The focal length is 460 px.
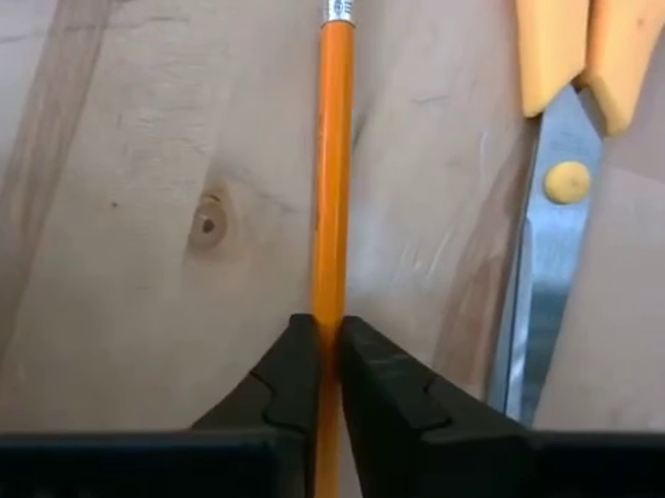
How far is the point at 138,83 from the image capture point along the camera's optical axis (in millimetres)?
91

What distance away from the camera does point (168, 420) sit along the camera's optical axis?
95mm

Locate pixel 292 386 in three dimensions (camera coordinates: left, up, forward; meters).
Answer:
(0.006, -0.021, 0.070)

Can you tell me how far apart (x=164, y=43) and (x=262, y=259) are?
0.161 ft

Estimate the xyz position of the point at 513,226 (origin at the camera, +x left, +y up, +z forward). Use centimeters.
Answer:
(-4.0, 0.5, 10.8)

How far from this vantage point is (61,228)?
0.089 m

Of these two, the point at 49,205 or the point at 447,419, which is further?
the point at 49,205

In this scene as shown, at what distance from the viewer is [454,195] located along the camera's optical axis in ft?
0.345

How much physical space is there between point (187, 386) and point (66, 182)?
0.161 feet

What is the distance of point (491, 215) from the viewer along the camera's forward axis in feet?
0.351

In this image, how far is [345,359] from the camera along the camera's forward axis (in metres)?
0.089

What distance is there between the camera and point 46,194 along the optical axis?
0.088 metres

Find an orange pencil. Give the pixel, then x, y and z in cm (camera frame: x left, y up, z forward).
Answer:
[329, 165], at (0.1, 1.7, 9.7)

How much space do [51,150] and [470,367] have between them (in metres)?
0.102

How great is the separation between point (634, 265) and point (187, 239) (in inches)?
4.04

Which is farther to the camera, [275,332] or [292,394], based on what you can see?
[275,332]

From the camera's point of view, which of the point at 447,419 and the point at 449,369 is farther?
the point at 449,369

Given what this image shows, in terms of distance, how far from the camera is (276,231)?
98 mm
